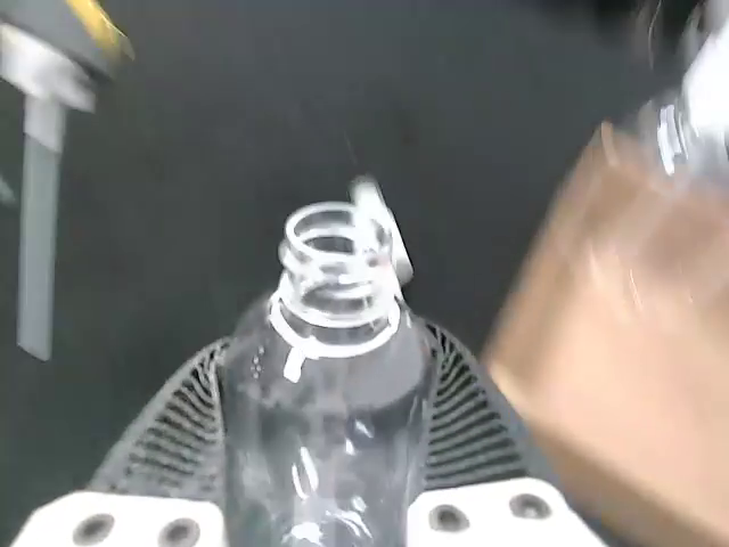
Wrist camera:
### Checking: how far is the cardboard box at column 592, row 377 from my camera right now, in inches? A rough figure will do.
10 in

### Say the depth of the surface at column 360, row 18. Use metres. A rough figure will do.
0.36 m

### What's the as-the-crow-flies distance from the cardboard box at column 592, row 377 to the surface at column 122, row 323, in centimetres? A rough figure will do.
23 cm

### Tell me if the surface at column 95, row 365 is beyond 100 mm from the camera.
yes

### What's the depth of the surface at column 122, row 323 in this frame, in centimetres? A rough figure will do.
25 cm

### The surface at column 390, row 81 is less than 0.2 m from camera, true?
no

